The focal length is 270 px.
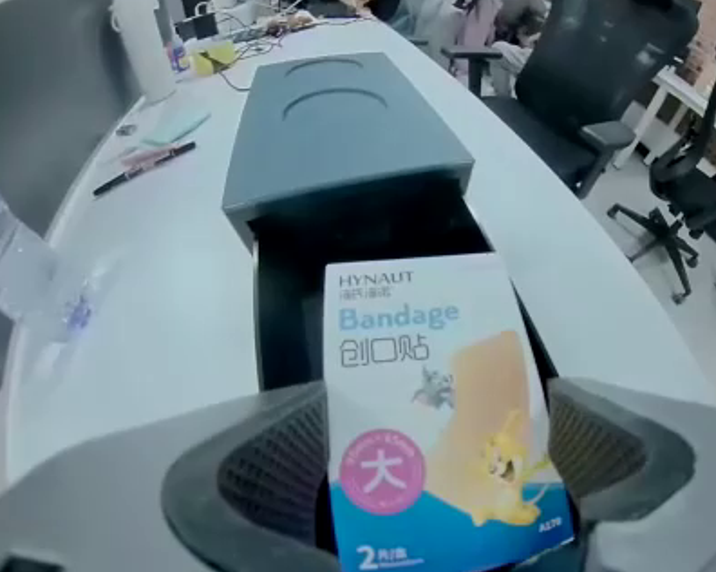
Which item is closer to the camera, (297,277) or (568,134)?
(297,277)

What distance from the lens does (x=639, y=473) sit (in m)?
0.032

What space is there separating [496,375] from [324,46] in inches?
27.31

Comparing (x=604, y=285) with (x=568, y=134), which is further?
(x=568, y=134)

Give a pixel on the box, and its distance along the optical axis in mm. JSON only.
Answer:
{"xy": [346, 149], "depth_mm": 158}

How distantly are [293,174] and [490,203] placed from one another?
166 mm

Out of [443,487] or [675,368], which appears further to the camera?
[675,368]

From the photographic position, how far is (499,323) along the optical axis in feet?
0.301

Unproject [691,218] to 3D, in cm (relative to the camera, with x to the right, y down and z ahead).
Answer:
(133.9, -25.1, 55.1)

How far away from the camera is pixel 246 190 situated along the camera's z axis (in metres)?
0.148

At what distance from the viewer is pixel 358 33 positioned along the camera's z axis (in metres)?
0.539

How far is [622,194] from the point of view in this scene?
3.801ft

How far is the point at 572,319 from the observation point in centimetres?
15.4

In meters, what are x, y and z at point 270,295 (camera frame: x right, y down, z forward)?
(-0.046, 0.005, 0.147)

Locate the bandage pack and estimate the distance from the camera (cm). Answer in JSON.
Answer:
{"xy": [423, 339], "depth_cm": 9.6}

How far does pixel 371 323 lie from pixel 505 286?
0.176 feet

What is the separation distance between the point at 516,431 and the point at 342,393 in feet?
0.203

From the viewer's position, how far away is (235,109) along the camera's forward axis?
34.5 centimetres

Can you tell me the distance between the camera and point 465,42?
1.012 m
